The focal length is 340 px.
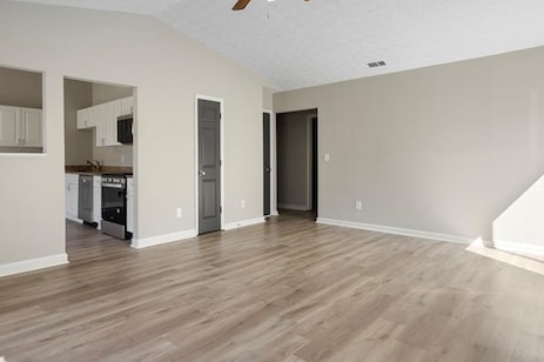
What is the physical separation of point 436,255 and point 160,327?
3384 mm

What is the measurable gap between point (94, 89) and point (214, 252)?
479 centimetres

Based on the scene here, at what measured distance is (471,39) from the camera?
433cm

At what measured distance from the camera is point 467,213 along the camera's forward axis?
4956 mm

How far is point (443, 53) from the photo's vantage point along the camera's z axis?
4.72 m

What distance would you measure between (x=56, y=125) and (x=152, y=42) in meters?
1.71

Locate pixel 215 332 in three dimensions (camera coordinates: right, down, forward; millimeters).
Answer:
(-390, 1016, 2326)

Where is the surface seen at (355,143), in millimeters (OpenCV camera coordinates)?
(1396, -643, 5921)

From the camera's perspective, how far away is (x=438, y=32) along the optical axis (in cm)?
425

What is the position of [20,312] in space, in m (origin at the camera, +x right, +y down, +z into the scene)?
(-1.93, 1.00, 2.50)

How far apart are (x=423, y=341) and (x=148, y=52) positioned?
4.35m

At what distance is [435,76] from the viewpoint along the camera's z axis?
5076 mm

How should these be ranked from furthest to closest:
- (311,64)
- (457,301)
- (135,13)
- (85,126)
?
(85,126), (311,64), (135,13), (457,301)

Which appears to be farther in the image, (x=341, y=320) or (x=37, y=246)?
(x=37, y=246)

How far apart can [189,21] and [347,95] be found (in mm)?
2901

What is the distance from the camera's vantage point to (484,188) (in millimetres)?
4809

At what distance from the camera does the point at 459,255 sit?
436cm

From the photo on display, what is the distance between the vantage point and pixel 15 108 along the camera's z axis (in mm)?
5660

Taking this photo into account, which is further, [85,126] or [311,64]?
[85,126]

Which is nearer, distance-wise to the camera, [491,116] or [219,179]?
[491,116]

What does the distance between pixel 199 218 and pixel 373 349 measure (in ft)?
11.5

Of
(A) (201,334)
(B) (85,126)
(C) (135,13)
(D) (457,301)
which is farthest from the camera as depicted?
(B) (85,126)

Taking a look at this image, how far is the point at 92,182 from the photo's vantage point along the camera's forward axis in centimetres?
554
